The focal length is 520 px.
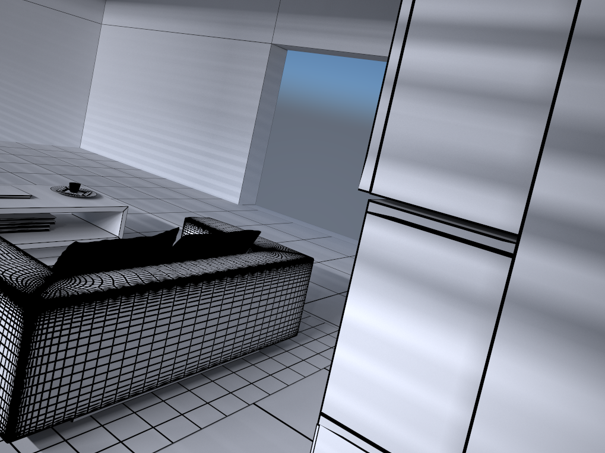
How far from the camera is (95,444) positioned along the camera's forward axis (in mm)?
1985

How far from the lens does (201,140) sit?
7.54 m

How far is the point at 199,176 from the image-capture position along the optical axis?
299 inches

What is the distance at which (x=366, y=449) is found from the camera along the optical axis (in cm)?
92

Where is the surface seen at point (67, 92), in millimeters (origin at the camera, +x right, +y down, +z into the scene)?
(-4021, -2283, 8752)

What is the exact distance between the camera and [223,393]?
8.21 ft

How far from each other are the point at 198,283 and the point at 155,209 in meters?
3.78

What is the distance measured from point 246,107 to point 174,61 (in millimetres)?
1696

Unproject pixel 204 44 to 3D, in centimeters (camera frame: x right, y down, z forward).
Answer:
(-144, -267, 744)

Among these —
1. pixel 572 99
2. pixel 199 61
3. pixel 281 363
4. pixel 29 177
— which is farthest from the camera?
pixel 199 61

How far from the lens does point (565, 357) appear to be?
0.56m

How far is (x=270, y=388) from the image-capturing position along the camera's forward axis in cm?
264

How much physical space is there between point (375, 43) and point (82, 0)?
547 cm

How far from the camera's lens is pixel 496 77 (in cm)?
76

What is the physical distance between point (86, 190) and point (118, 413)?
2.35 meters

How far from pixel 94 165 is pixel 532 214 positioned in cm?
804

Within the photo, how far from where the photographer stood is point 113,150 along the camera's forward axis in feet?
28.6

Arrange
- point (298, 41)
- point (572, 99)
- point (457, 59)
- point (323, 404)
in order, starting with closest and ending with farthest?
point (572, 99) < point (457, 59) < point (323, 404) < point (298, 41)

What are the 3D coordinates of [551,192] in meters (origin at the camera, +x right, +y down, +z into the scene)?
(0.27, -0.04, 0.56)

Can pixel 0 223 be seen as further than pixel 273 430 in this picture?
Yes

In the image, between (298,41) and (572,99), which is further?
(298,41)

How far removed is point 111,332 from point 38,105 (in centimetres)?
777

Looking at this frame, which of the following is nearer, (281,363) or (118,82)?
(281,363)
